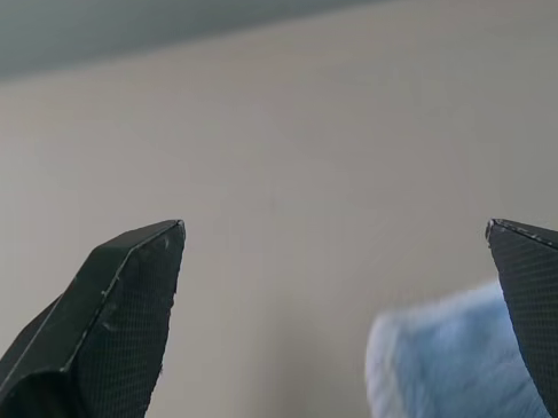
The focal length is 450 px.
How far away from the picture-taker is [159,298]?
87 millimetres

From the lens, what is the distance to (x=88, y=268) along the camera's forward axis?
0.07 m

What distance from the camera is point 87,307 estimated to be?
0.06 meters

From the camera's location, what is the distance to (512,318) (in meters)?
0.09

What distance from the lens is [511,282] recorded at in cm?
9.2

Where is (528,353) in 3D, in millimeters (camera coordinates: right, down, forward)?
(47, 27, 84)

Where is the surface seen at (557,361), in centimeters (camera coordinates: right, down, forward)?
(4.7, 2.6, 7.4)

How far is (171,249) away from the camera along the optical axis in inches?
3.77

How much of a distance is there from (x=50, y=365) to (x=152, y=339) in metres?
0.03

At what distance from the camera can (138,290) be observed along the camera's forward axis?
7.4 cm

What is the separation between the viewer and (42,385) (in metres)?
0.06

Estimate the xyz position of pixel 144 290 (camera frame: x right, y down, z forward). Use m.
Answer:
(-0.023, 0.014, 0.078)

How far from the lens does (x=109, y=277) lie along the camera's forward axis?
67 mm
